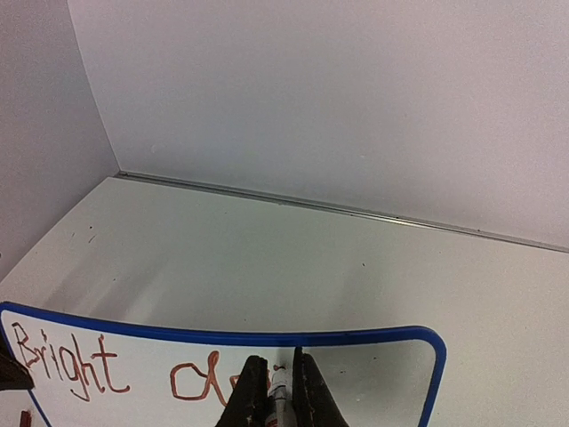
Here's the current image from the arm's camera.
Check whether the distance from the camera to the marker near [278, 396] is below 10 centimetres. Yes
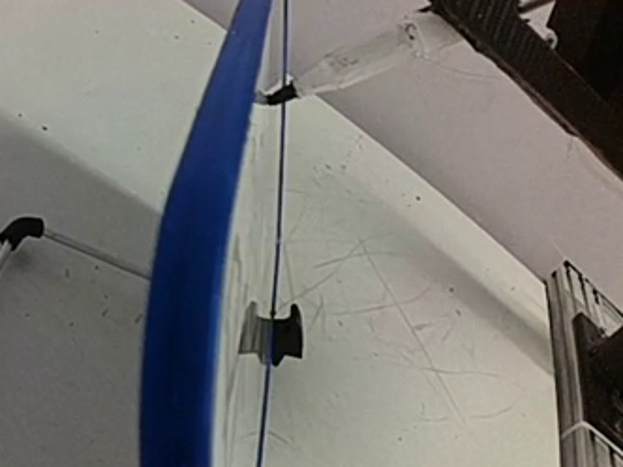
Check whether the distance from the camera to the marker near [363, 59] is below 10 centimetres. No
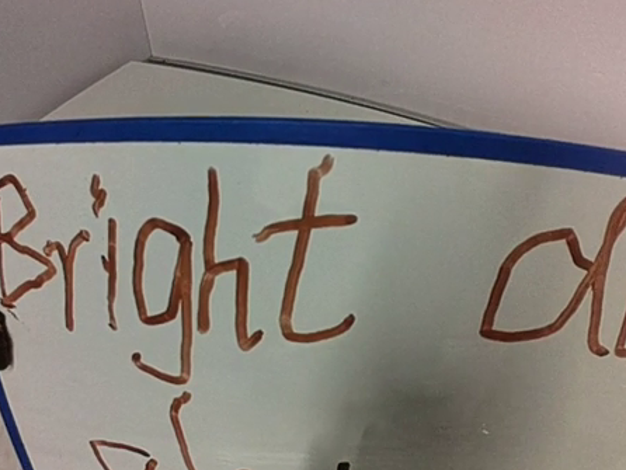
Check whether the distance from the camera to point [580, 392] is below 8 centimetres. No
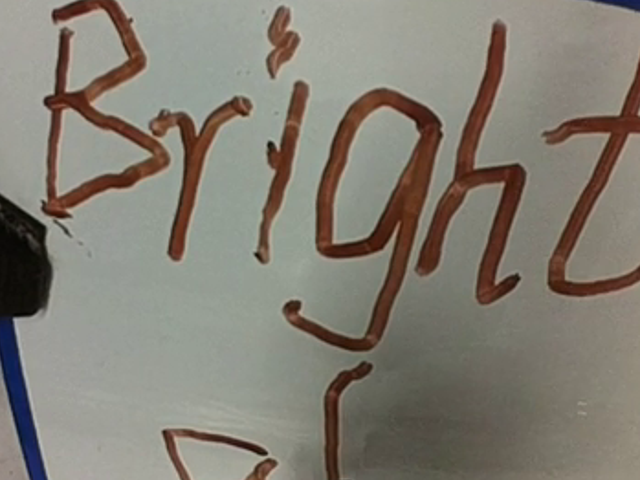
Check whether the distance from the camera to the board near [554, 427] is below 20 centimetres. Yes
